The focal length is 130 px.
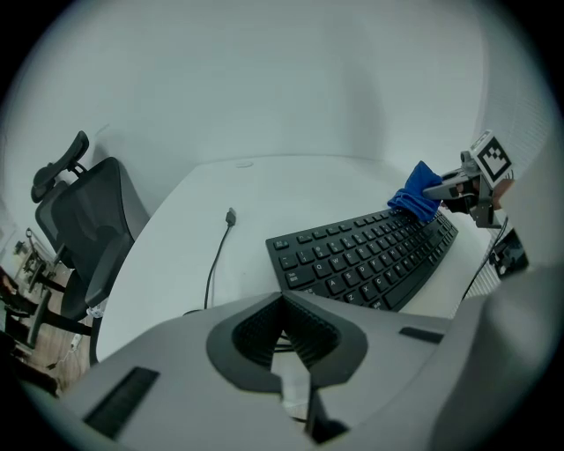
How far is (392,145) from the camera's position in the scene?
1.594ft

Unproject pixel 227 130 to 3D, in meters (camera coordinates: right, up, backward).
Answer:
(-0.195, 0.335, -0.394)

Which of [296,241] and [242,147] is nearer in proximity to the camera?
[296,241]

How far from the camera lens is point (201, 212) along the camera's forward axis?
0.229 m

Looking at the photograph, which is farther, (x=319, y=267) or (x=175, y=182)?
(x=175, y=182)

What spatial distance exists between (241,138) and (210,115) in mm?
140

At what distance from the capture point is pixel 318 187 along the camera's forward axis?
0.967 feet

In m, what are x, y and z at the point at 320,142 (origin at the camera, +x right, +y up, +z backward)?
(0.148, 0.329, -0.467)

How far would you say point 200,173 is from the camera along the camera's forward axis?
1.276 feet

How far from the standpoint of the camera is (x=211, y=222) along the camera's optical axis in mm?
209

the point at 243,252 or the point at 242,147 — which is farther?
the point at 242,147

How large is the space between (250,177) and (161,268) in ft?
0.923

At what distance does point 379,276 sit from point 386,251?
0.041m

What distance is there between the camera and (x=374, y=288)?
0.110m

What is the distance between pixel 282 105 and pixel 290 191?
352 millimetres

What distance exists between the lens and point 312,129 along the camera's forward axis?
431 millimetres

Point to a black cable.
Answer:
(213, 265)

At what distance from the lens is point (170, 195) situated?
288mm
